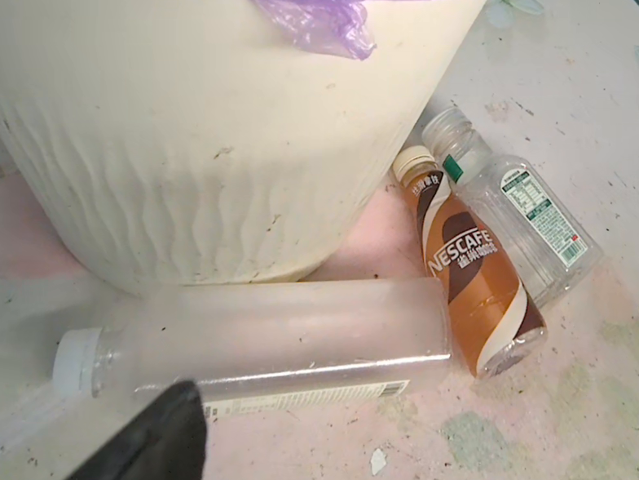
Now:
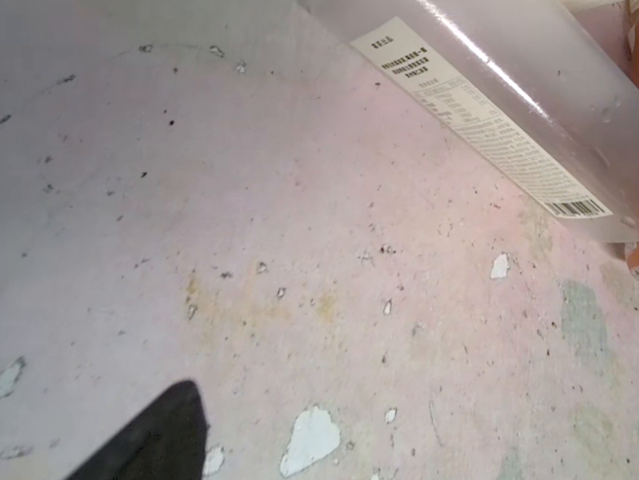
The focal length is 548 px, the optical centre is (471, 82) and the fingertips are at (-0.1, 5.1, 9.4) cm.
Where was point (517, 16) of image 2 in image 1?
[248, 338]
